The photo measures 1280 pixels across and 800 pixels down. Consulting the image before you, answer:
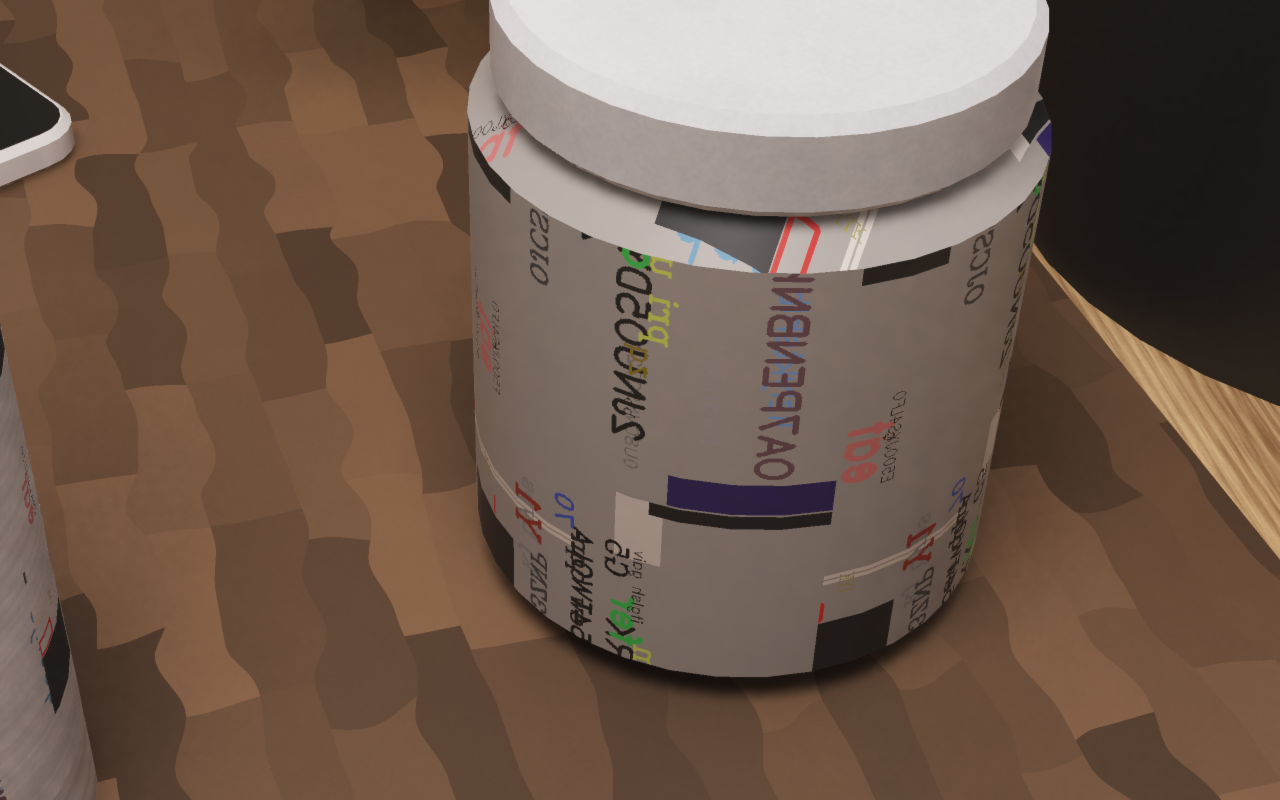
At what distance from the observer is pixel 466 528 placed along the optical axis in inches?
12.84

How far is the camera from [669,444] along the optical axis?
0.877 ft

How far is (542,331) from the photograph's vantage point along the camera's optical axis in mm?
269

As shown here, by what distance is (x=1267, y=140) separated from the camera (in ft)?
1.092

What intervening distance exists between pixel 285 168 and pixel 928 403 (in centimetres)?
18.7

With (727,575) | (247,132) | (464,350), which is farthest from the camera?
(247,132)

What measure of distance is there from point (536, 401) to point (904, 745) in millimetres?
76

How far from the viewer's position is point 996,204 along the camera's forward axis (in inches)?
10.18

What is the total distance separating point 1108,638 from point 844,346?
86 millimetres

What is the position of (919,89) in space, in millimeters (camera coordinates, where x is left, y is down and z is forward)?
(-35, -39, 244)

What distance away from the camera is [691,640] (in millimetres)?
290

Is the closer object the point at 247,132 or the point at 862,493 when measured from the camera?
the point at 862,493

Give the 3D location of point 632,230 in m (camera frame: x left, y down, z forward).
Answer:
(0.001, -0.022, 0.250)

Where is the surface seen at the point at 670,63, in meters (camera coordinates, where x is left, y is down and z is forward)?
(-0.004, -0.043, 0.247)

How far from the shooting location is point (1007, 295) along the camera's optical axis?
272 mm

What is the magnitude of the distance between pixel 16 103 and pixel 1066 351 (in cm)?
22.2

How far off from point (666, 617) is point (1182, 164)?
0.133m

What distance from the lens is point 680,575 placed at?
0.925 feet

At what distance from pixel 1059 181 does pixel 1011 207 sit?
0.417ft

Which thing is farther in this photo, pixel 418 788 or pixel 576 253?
pixel 418 788

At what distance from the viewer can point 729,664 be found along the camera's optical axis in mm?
292

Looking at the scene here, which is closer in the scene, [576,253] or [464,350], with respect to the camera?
[576,253]

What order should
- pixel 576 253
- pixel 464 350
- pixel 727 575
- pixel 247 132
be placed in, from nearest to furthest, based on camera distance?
pixel 576 253
pixel 727 575
pixel 464 350
pixel 247 132
